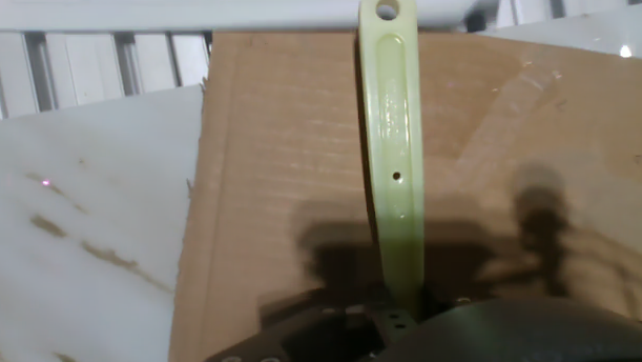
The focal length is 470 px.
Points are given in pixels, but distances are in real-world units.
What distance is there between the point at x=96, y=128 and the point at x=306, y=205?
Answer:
In the real scene, the point at x=96, y=128 and the point at x=306, y=205 are separated by 5 inches, point to point.
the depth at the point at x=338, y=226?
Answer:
The image puts the point at x=338, y=226 at a depth of 10 inches.
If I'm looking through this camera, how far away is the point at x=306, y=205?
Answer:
The estimated depth of the point at x=306, y=205 from the camera is 10 inches.
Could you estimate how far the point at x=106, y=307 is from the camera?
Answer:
The distance from the camera to the point at x=106, y=307 is 10 inches.
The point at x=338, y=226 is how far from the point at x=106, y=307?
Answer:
The distance separating the point at x=106, y=307 and the point at x=338, y=226 is roughly 5 inches.
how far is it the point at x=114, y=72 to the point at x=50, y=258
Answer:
Straight-line distance, the point at x=114, y=72 to the point at x=50, y=258: 4 inches.
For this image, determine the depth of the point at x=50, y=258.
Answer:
The image puts the point at x=50, y=258 at a depth of 10 inches.
